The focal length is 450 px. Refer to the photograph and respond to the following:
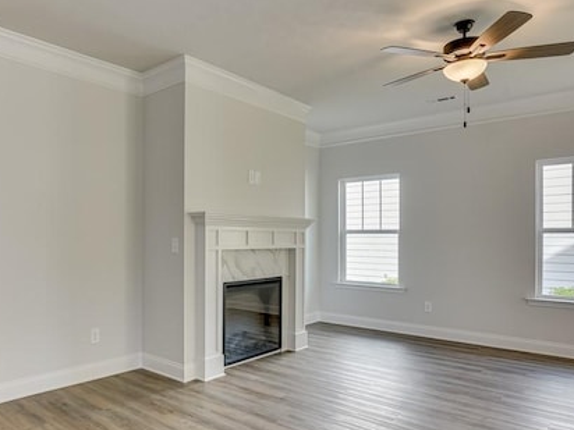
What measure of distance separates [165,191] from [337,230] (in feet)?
10.5

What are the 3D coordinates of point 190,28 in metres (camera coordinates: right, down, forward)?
(-0.72, -1.35, 3.30)

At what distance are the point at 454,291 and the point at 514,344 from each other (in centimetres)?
82

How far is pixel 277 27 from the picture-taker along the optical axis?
3352 millimetres

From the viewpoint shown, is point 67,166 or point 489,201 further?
point 489,201

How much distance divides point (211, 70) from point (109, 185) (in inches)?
54.2

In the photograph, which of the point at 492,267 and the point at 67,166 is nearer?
the point at 67,166

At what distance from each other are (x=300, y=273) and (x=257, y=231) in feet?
3.00

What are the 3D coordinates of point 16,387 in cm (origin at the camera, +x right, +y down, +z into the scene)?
(-206, 131, 310)

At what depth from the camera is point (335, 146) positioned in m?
6.69

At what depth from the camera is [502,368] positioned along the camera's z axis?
4.56 m

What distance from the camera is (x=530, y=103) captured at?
5402mm

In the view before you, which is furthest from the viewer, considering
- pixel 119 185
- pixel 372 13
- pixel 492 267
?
pixel 492 267

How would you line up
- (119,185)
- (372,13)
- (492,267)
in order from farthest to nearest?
(492,267) → (119,185) → (372,13)

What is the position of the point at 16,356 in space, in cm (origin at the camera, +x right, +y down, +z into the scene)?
(-207, 108, 313)

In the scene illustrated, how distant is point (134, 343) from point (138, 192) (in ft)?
4.64

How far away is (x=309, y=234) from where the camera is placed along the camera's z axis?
21.8 feet

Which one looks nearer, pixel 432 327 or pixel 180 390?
pixel 180 390

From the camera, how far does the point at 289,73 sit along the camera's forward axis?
14.1ft

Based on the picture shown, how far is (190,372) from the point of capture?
12.4 ft

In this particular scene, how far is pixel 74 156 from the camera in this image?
3611 millimetres

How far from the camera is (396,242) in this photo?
6179mm

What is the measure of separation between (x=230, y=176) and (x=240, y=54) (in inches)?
43.0
